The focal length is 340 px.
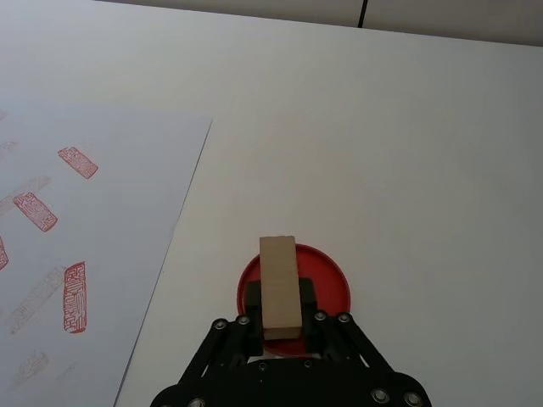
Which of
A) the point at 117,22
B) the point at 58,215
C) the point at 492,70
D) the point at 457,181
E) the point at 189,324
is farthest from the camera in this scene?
the point at 117,22

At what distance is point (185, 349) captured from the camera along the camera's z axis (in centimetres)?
18.2

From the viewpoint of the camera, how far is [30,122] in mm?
271

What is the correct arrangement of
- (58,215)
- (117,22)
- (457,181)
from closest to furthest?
(58,215)
(457,181)
(117,22)

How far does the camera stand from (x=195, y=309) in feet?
0.638

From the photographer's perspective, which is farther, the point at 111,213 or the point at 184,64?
the point at 184,64

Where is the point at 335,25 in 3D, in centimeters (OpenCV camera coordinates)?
(7.0, -19.2, 35.5)

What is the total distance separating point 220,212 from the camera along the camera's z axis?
23.1 centimetres

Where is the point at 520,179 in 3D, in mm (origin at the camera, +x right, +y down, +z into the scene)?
(191, -19, 252)

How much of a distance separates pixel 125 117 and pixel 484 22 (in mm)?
353

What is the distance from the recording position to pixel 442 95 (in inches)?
11.70

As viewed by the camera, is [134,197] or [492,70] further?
[492,70]

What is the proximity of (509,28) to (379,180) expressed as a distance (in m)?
0.235

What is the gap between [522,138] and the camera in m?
0.273

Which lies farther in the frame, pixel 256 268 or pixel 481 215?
pixel 481 215

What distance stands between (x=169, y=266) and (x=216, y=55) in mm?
215

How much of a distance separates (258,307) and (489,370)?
134mm

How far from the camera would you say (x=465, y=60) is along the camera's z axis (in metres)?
0.320

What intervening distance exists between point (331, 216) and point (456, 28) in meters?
0.262

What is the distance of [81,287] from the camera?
198 millimetres

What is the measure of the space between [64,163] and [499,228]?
12.50 inches

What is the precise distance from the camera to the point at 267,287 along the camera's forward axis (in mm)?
159

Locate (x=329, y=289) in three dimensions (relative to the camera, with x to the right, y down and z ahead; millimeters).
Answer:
(35, 50, 196)
